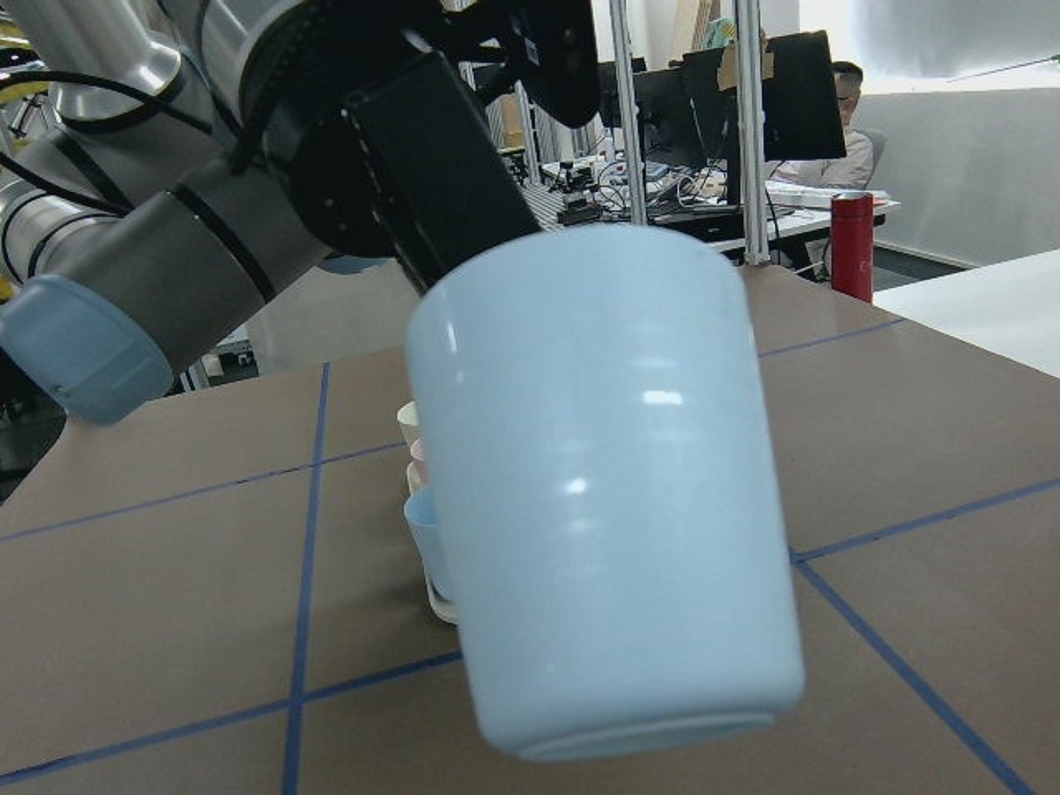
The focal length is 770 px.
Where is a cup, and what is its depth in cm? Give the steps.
Pixel: (616, 554)
Edge pixels: (558, 232), (655, 748)
Apparent size = √((655 - 558)² + (748 - 232)²) = 525 px
True size ≈ 10.9 cm
Depth = focal length × true size / apparent size = 770 × 10.9 / 525 = 16.0 cm
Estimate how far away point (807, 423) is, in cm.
81.9
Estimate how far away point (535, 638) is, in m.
0.149
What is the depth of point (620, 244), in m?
0.169
